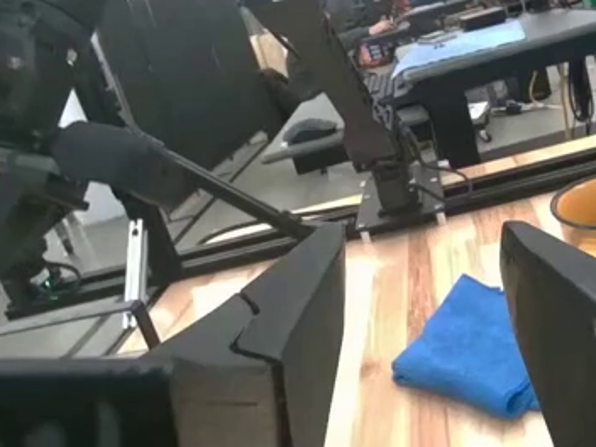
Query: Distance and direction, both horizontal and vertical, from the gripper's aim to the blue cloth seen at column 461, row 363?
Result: 0.063 m right and 0.266 m down
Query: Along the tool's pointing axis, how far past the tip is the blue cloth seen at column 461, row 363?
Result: About 0.261 m
